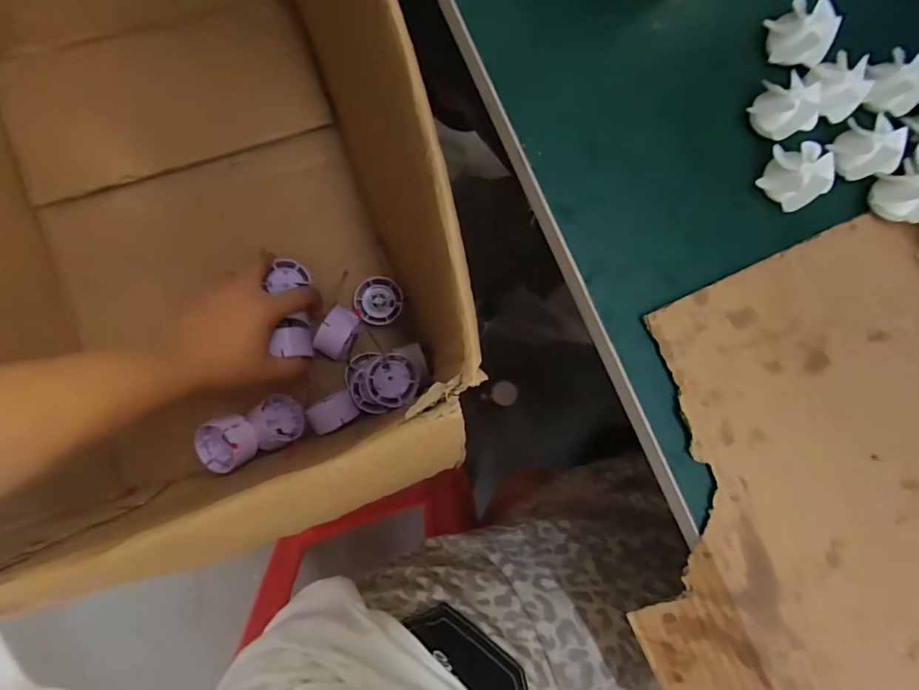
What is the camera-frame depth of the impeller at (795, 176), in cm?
25.2
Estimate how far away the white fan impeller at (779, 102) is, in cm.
25.4
